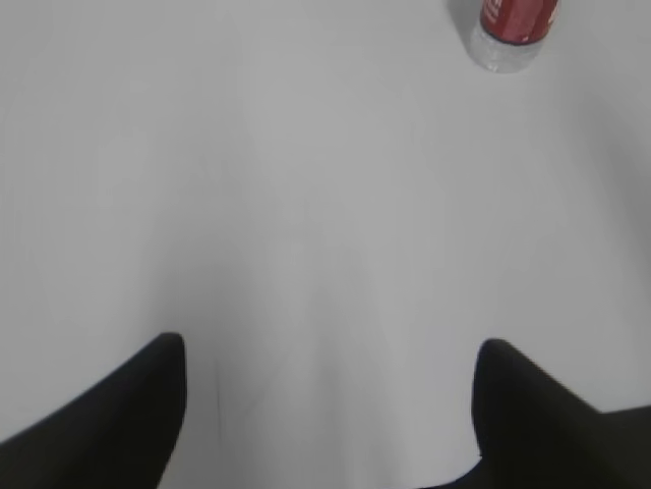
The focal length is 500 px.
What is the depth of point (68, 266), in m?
0.36
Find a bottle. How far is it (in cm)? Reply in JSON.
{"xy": [510, 33], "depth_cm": 41.2}
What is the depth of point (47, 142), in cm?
40.9
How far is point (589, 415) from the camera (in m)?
0.09
